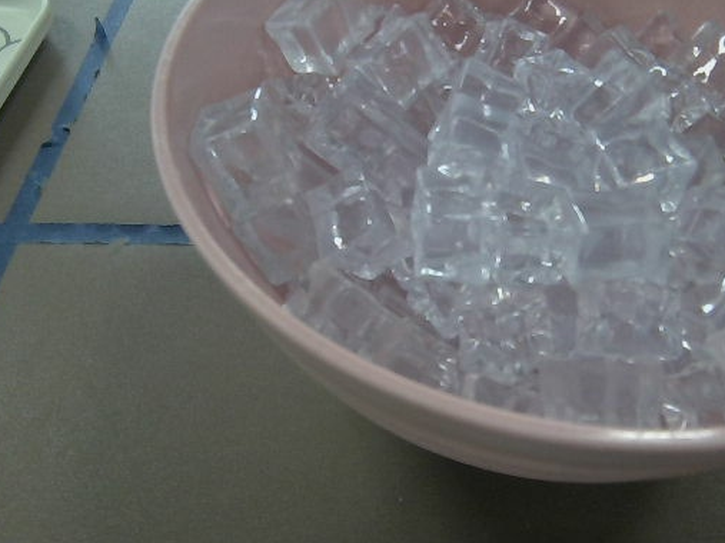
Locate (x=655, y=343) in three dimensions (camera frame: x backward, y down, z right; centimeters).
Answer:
(-15.6, 1.7, 7.0)

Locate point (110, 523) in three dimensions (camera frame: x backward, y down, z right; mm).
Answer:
(-196, 72, -72)

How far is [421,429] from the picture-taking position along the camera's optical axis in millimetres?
124

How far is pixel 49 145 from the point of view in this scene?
292mm

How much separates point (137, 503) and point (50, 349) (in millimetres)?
66

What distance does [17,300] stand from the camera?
0.24 m

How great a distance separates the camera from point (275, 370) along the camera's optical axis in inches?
8.69

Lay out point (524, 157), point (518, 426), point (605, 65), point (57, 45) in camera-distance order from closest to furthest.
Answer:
point (518, 426) < point (524, 157) < point (605, 65) < point (57, 45)

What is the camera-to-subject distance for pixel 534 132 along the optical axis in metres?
0.19

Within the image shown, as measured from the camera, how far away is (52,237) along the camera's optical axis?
0.856 ft

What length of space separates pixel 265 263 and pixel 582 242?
0.278 feet

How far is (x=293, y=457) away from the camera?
20.3 cm

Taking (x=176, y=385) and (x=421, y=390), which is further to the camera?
(x=176, y=385)

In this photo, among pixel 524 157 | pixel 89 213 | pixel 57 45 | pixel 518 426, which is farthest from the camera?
pixel 57 45

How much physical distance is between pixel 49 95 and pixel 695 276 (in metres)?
0.28

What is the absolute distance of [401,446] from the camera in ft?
0.67

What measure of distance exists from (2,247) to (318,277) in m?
0.16

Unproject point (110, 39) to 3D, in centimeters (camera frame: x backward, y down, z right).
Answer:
(-33.7, -11.6, -12.5)

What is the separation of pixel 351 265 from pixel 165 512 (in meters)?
0.09

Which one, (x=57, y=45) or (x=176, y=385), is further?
(x=57, y=45)

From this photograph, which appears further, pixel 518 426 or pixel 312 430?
pixel 312 430

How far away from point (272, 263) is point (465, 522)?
0.299ft

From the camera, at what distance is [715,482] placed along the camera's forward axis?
0.19 metres
